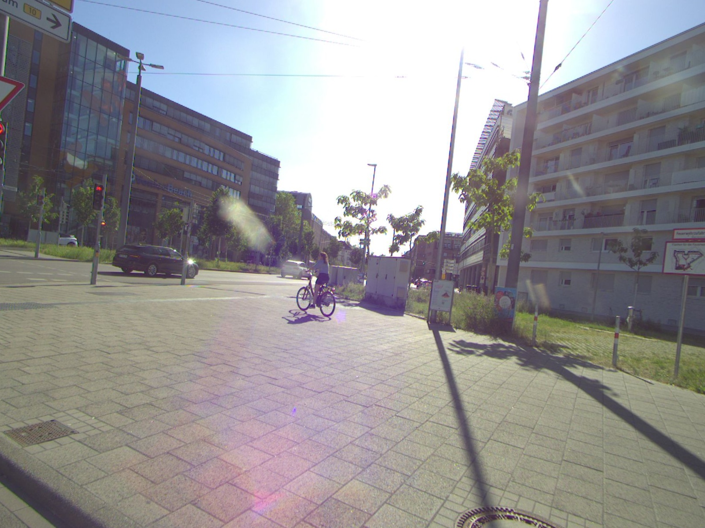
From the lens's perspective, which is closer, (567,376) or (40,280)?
(567,376)

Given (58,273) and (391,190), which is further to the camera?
(391,190)

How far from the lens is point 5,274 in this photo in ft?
46.2

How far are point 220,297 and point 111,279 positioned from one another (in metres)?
6.47

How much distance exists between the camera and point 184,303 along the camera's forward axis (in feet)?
37.2

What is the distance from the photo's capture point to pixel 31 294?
1021 cm

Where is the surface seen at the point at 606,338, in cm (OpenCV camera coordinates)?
(857, 242, 1484)

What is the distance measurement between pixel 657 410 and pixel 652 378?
262cm

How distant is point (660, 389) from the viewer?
6828mm

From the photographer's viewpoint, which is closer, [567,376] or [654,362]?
[567,376]

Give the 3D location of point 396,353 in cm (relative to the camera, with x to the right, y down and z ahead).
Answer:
(76, 147, 744)

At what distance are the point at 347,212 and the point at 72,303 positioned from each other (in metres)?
15.8

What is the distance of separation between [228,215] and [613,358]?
30.8 metres

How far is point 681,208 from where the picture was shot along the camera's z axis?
3259cm

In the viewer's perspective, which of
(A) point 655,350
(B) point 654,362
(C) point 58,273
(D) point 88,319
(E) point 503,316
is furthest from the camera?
(C) point 58,273

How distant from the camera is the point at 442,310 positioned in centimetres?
1295

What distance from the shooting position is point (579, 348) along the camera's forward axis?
35.5 ft

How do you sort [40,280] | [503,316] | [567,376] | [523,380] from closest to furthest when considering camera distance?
[523,380] → [567,376] → [503,316] → [40,280]

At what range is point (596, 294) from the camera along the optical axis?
3851 cm

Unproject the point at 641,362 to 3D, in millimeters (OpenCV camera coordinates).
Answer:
(6211, 2053, 9459)

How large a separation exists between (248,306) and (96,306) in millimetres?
3916

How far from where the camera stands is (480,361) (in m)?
7.59

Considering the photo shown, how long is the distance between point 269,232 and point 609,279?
106 ft
